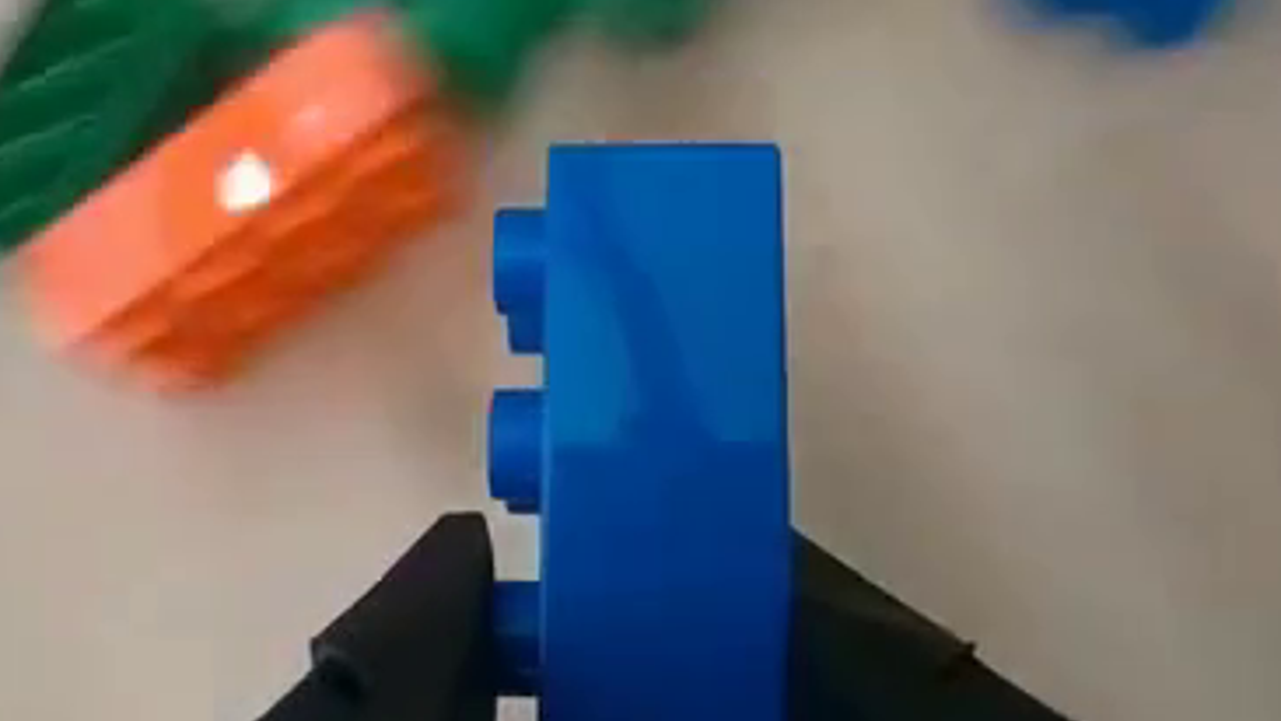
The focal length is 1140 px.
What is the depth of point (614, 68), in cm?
19.5
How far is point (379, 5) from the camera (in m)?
0.184
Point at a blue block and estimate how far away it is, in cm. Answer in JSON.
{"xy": [652, 463], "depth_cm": 8.7}
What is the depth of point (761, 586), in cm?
8.6
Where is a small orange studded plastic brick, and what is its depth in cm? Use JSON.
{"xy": [302, 176], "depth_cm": 16.7}
